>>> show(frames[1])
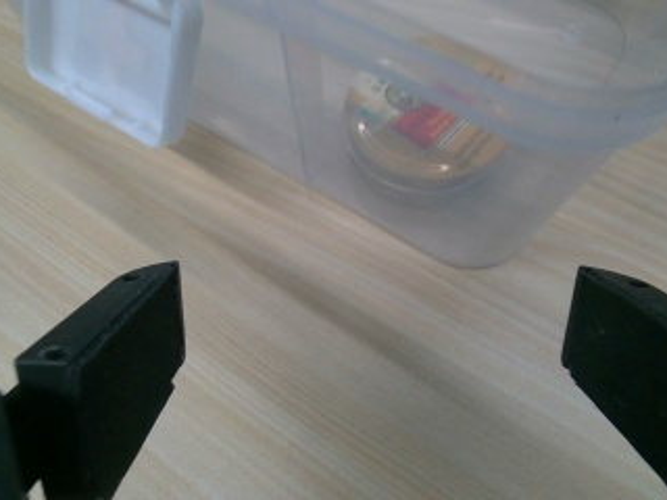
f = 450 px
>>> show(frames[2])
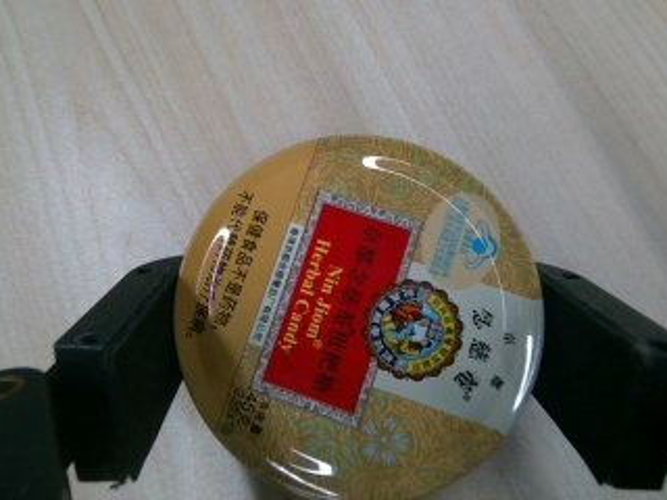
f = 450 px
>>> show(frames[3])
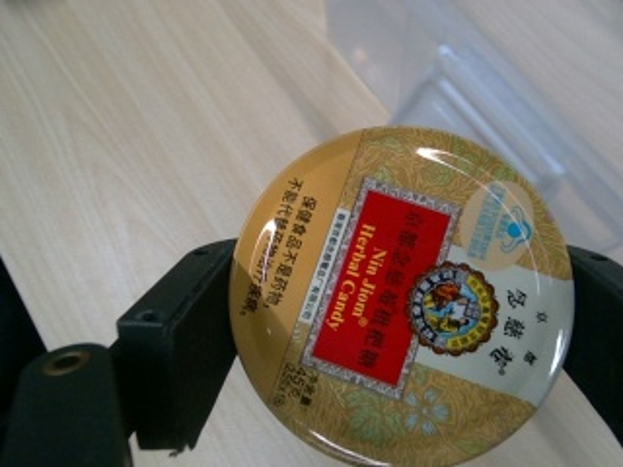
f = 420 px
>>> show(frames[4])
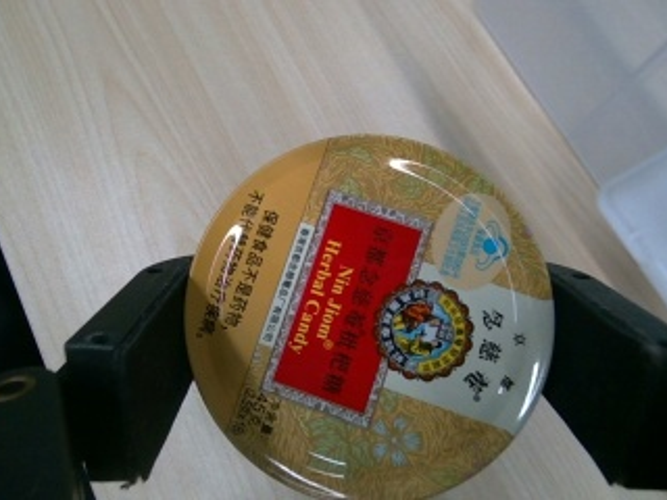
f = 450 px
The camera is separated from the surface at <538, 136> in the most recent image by 19 centimeters.
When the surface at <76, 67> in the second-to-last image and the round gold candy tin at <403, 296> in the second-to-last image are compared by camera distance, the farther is the surface at <76, 67> in the second-to-last image.
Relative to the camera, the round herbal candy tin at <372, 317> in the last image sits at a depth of 7 centimeters.
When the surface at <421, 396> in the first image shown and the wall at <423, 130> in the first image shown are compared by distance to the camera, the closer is the surface at <421, 396> in the first image shown.
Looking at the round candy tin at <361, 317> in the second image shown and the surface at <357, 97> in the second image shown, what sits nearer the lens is the round candy tin at <361, 317> in the second image shown.
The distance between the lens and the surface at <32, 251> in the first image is 19 centimeters.
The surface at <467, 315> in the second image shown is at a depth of 7 centimeters.
